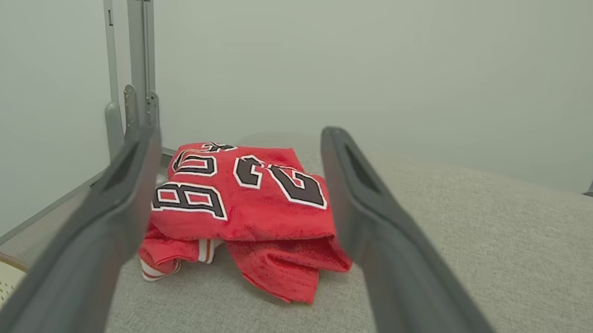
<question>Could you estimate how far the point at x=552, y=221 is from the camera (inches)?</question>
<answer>Approximately 18.3 in</answer>
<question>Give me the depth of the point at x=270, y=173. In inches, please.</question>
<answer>Approximately 13.8 in</answer>
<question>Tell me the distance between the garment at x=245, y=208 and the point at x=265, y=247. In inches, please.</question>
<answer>Approximately 1.3 in</answer>
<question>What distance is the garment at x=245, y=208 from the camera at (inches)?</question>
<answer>Approximately 13.1 in</answer>
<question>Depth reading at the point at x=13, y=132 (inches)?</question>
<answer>Approximately 25.6 in</answer>
